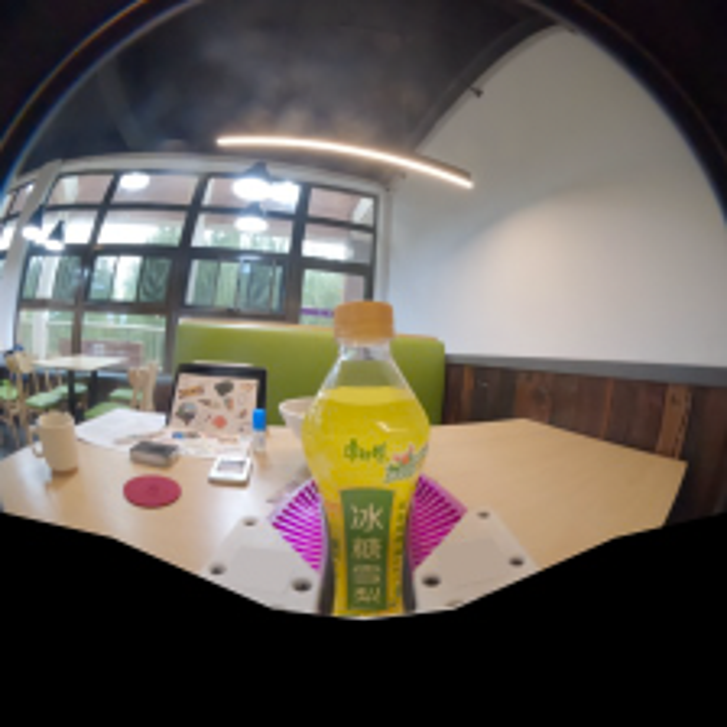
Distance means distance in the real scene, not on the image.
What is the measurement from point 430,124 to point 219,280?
2.706 meters

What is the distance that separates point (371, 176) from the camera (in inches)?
118.93

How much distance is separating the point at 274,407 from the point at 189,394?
623 mm

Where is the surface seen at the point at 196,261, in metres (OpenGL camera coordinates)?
(-1.852, 1.103, -2.562)

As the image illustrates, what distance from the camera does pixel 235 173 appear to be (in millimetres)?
2543

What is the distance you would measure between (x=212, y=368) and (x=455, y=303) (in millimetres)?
1597

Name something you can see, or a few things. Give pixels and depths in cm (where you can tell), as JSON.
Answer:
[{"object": "white cup", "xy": [56, 446]}, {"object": "clear cup", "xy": [303, 420]}, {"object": "light wooden table", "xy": [553, 472], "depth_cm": 41.9}, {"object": "small box", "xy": [232, 468], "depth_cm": 38.4}, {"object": "plastic bottle", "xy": [368, 455]}, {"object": "dark red coaster", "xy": [154, 494], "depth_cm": 25.1}]

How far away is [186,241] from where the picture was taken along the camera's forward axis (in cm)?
246.1

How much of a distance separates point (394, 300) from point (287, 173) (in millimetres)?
2023

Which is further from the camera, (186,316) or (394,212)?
(394,212)

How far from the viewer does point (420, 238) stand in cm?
232.3

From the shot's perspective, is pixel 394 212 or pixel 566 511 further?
pixel 394 212

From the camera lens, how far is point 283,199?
2857mm

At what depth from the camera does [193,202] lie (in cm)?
240.4

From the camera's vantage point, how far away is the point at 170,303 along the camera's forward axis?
247.0 cm

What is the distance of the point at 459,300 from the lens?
1777mm

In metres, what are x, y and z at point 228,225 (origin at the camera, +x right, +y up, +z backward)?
(-1.539, 1.537, -2.659)

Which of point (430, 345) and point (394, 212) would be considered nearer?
point (430, 345)
